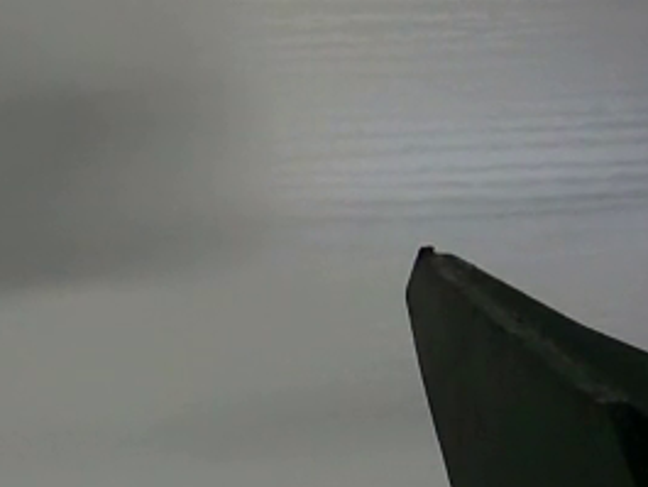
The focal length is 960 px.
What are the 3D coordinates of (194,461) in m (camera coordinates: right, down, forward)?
(-0.036, 0.059, 0.264)

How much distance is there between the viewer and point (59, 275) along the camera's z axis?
226mm

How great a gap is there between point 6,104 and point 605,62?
0.138 metres

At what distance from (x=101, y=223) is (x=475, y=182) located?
9.1cm

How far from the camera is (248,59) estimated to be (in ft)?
0.693

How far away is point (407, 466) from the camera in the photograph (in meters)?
0.282

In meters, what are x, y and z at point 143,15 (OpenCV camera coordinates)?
(-0.039, -0.049, 0.200)

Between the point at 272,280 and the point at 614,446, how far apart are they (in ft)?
0.510

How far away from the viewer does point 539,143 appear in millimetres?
239

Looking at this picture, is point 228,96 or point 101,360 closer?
point 228,96

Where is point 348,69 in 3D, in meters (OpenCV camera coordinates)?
(0.005, -0.039, 0.218)

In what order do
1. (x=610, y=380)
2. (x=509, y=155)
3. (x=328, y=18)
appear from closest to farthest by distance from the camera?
(x=610, y=380) < (x=328, y=18) < (x=509, y=155)

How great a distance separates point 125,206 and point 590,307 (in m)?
0.126

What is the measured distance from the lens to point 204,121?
0.708 feet

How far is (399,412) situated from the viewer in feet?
0.890

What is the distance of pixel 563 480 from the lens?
0.334ft

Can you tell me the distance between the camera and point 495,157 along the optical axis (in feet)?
0.782

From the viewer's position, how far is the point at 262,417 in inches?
10.30

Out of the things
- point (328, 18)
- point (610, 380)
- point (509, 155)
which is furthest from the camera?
point (509, 155)

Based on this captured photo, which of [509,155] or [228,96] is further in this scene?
[509,155]

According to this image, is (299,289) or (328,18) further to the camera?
(299,289)

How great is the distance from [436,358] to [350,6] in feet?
0.312

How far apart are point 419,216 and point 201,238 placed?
0.054m
